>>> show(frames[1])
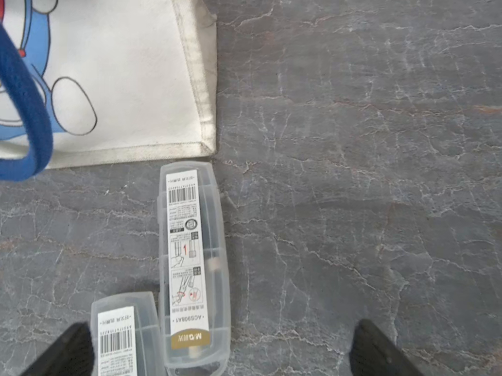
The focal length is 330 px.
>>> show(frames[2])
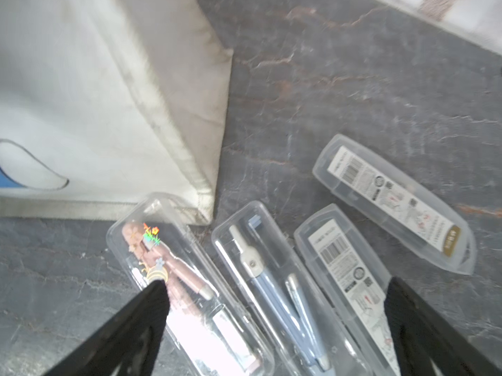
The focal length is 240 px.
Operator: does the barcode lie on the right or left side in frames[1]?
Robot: left
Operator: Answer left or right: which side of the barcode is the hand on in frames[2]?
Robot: left
